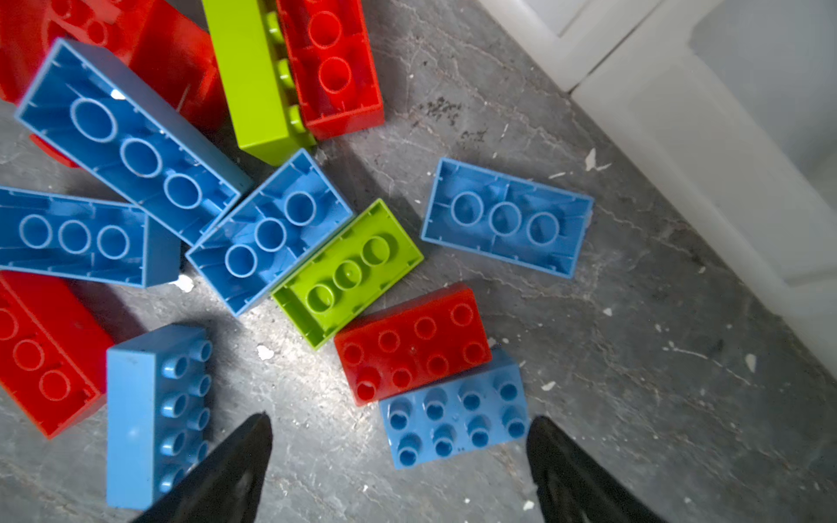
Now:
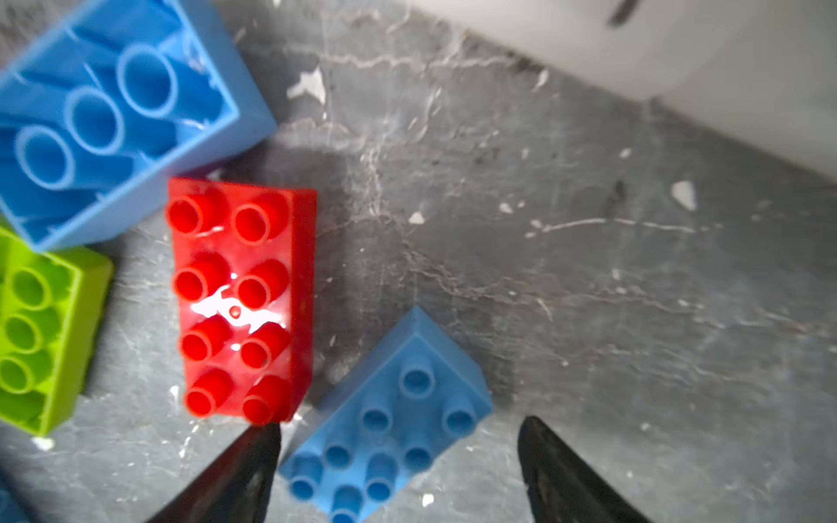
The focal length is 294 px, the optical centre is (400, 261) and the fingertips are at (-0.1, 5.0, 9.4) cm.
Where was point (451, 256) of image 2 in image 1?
[617, 342]
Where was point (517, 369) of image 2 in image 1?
[626, 430]
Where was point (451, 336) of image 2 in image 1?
[595, 391]
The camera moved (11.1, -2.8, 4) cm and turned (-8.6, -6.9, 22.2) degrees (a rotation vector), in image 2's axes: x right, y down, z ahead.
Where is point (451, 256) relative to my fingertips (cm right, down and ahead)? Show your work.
In image 1: (617, 342)
Lens distortion: small
With the camera's turn undone = (617, 342) rotated by (8.6, 6.9, -22.2) degrees = (682, 200)
Disparity in x = 682 - 451 = 231 px
Pixels from centre = 682 - 400 = 282 px
Depth = (focal length * move right - pixels from centre * move ahead) / disparity = (294 * 11.1 - 282 * 4) / 231 = (3263.4 - 1128) / 231 = 2135.4 / 231 = 9.2 cm
Right of the camera = (x - centre x) * depth / focal length = (451 - 400) * 9.2 / 294 = 1.6 cm
Down from the camera = (y - centre y) * depth / focal length = (256 - 261) * 9.2 / 294 = -0.2 cm
From the fingertips = (right, down, depth) - fingertips = (1.6, -0.2, 9.2) - (-0.1, 5.0, 9.4) = (1.7, -5.2, -0.2) cm
Would closing now pinch that exact spot? no
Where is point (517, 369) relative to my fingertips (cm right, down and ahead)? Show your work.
In image 1: (626, 430)
Lens distortion: small
With the camera's turn undone = (626, 430) rotated by (8.6, 6.9, -22.2) degrees = (717, 285)
Disparity in x = 717 - 517 = 200 px
Pixels from centre = 717 - 400 = 317 px
Depth = (focal length * move right - pixels from centre * move ahead) / disparity = (294 * 11.1 - 317 * 4) / 200 = (3263.4 - 1268) / 200 = 1995.4 / 200 = 10.0 cm
Right of the camera ~ 4.0 cm
Down from the camera ~ 3.4 cm
From the fingertips = (right, down, depth) - fingertips = (4.0, 3.4, 10.0) - (-0.1, 5.0, 9.4) = (4.1, -1.6, 0.6) cm
Would closing now pinch that exact spot? maybe
